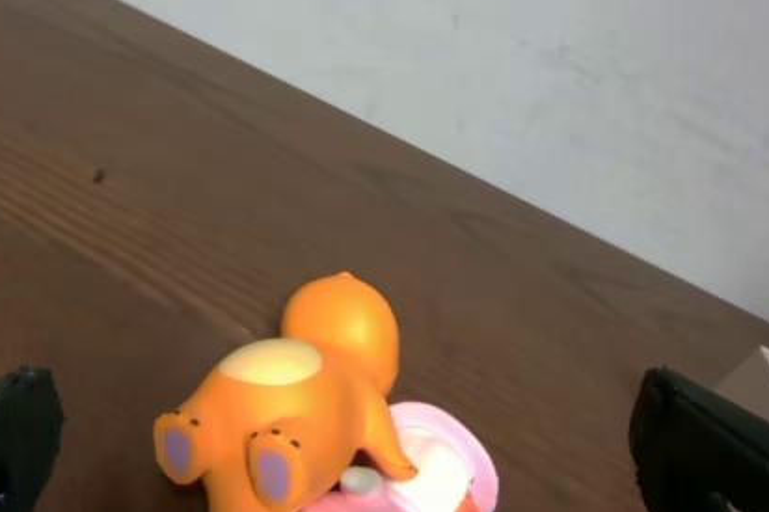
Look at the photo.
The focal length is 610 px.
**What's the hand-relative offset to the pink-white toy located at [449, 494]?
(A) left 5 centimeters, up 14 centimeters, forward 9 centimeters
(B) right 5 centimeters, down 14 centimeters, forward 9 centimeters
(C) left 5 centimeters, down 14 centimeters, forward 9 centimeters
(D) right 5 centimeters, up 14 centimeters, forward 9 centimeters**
B

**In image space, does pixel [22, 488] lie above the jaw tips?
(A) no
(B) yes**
A

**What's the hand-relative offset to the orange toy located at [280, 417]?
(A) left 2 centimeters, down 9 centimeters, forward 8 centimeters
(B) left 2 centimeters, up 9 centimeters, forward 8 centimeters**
A

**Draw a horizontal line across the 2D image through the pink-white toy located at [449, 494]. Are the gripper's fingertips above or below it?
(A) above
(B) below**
A

